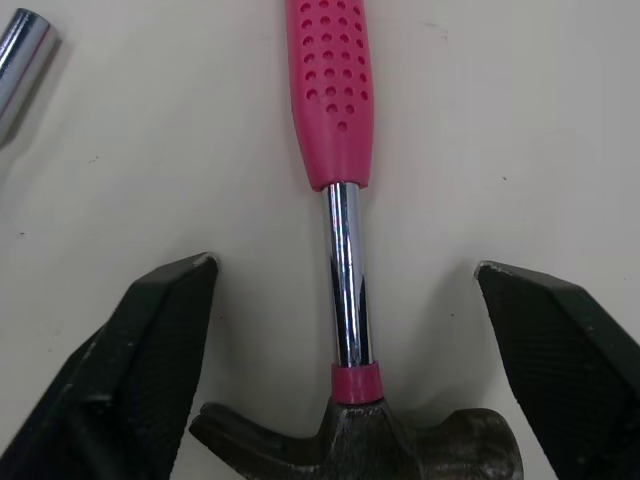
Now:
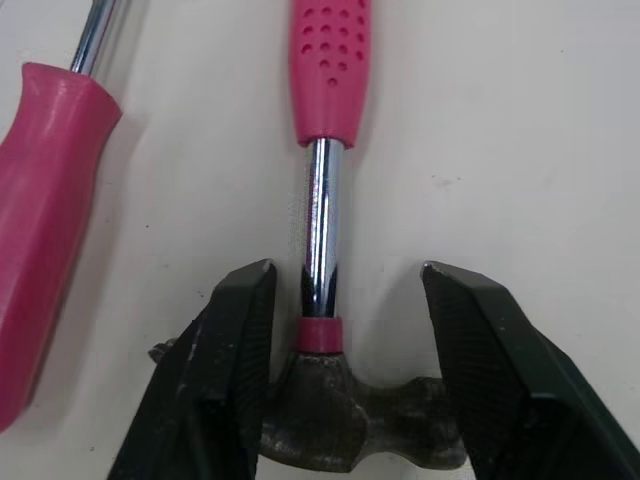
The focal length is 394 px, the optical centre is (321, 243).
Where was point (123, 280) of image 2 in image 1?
out of view
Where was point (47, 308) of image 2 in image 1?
out of view
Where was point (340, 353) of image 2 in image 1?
on the gripper
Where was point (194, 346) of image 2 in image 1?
on the gripper
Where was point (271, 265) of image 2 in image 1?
on the gripper
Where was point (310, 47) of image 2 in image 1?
moved
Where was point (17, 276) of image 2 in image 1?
out of view
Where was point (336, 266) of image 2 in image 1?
moved
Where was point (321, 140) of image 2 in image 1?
moved
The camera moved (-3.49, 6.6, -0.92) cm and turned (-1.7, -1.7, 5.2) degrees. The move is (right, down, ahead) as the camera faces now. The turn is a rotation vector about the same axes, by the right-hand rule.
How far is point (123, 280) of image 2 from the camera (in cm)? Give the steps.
In image 1: out of view, so can't triangulate
Estimated depth ≈ 9.4 cm
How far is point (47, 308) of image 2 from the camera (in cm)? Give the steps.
In image 1: out of view, so can't triangulate
Estimated depth ≈ 8.4 cm
